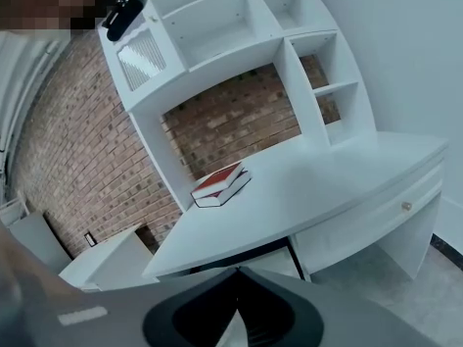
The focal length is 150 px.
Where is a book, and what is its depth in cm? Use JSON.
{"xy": [215, 199], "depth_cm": 51.5}
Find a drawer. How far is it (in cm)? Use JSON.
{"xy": [345, 234], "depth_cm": 28.9}
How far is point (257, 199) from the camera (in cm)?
44.7
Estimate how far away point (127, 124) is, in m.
0.774
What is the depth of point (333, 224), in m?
0.278
